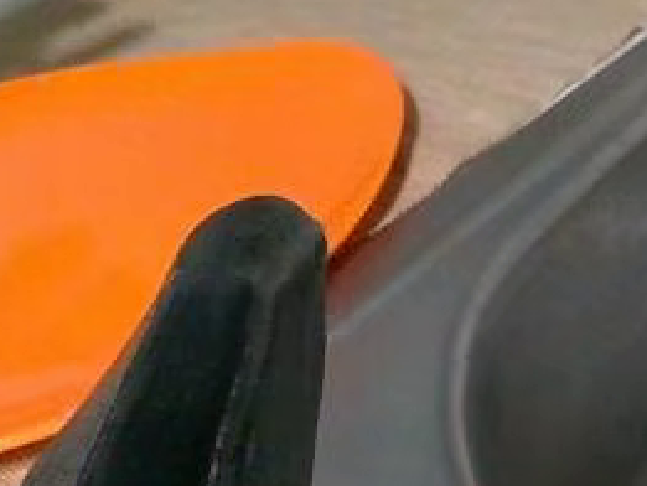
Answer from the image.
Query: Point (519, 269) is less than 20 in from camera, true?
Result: yep
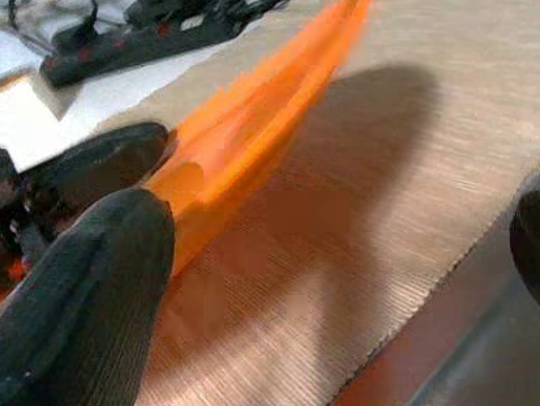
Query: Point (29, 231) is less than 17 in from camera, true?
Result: yep
